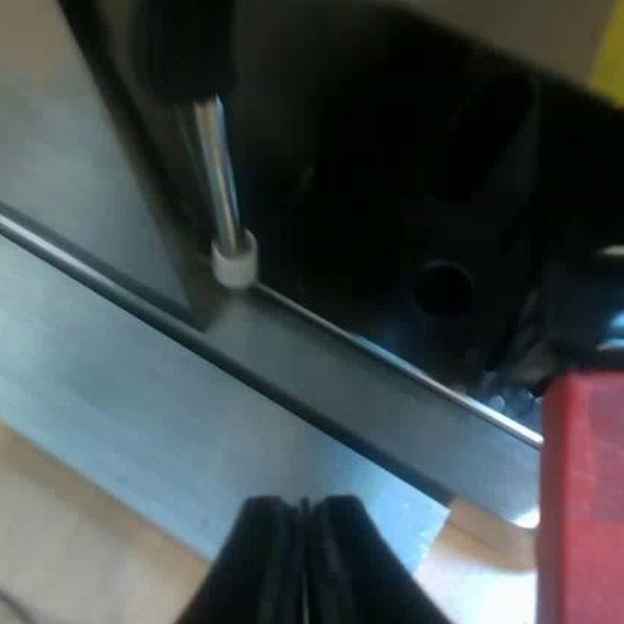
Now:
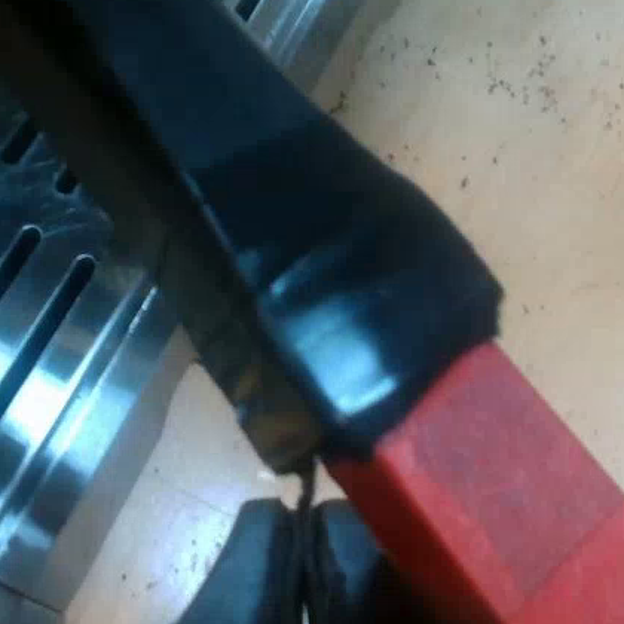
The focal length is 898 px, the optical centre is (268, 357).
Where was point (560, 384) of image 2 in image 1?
out of view
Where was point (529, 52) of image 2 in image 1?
out of view
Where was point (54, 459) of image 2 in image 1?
hidden
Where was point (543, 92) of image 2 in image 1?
out of view
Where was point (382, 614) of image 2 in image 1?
on the gripper
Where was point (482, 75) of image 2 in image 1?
out of view
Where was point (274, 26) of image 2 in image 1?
out of view
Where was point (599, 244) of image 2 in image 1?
out of view
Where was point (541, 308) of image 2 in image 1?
out of view
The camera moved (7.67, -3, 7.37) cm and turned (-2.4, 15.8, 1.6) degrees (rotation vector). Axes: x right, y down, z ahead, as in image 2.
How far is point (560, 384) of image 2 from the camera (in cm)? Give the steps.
Match in image 1: out of view, so can't triangulate
Depth ≈ 31.3 cm
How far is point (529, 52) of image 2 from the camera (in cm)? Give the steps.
Match in image 1: out of view, so can't triangulate
Depth ≈ 35.3 cm
